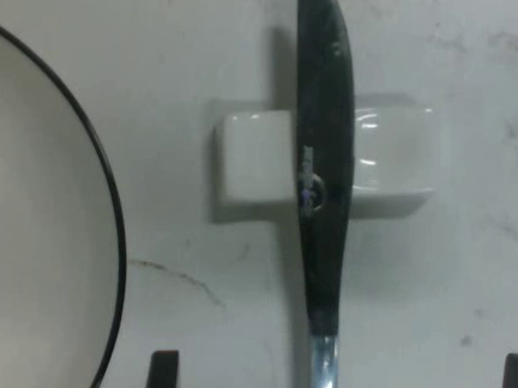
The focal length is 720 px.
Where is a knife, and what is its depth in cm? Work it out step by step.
Position in the image: (325, 67)
Endpoints: (300, 227), (345, 227)
Span in pixels = 345 - 300 = 45 px
Real span ≈ 1.5 cm
Depth = focal length × real span / span in pixels = 720 × 1.5 / 45 = 24.0 cm
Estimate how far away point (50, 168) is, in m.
0.248
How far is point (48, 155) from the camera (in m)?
0.248
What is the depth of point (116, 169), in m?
0.252
